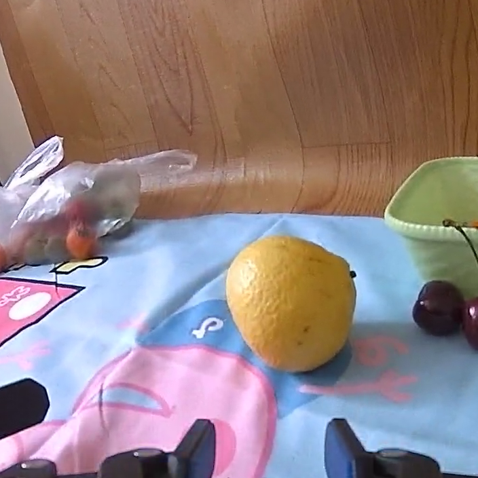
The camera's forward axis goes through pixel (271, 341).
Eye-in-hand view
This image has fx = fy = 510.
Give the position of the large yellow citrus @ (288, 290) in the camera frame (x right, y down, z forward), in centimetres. 0.9, -0.9, 21.6
